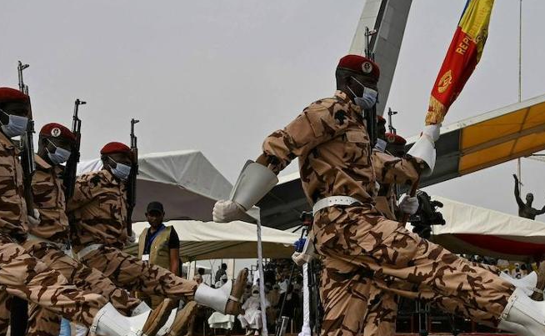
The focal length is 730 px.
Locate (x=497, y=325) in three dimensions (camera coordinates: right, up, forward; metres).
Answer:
(0.96, -0.67, 3.00)

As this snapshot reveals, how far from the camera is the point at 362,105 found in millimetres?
3771

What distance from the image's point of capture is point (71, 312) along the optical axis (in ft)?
11.5

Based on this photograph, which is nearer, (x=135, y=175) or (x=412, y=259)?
(x=412, y=259)

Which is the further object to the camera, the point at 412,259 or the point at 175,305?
the point at 175,305

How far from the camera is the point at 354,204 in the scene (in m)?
3.41

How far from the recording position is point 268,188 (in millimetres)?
3388

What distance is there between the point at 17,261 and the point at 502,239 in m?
14.9

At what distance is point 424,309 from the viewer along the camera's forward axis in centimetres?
559

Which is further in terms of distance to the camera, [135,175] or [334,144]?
[135,175]

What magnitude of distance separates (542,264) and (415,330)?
51.2ft

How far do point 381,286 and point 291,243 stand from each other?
46.7 ft

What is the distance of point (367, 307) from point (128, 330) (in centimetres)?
114

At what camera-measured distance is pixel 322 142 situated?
11.3 ft

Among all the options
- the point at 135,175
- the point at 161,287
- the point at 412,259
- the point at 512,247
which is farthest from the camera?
the point at 512,247

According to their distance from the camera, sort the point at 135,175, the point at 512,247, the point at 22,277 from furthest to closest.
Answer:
the point at 512,247
the point at 135,175
the point at 22,277

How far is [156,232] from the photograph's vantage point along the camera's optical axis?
26.8 ft

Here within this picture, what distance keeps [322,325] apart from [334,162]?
78 centimetres

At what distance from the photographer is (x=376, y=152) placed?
13.4ft

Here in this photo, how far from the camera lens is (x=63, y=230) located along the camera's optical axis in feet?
16.0

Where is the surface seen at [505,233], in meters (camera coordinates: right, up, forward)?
(5.22, -1.47, 15.80)

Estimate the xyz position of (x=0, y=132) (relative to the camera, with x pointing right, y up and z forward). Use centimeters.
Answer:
(-147, 19, 420)

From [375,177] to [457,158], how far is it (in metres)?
13.8
